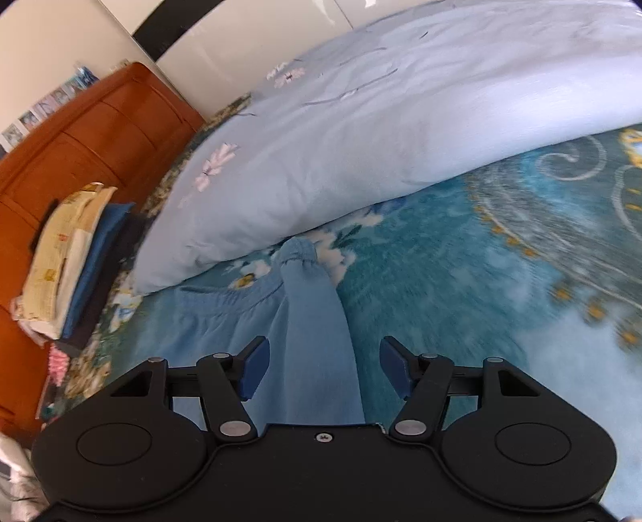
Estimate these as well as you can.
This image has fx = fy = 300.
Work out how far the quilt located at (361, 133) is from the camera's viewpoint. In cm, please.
Roughly 26 centimetres
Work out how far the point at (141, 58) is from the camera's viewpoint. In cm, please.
Roughly 123 centimetres
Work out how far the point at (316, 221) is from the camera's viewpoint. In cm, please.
Roughly 30 centimetres
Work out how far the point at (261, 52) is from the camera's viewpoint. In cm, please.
Roughly 128 centimetres
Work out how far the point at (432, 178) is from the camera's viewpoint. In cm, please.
Roughly 24 centimetres
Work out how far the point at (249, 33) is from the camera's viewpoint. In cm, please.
Roughly 120 centimetres
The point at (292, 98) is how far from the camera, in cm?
Roughly 48 centimetres
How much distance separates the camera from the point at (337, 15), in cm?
Roughly 112 centimetres
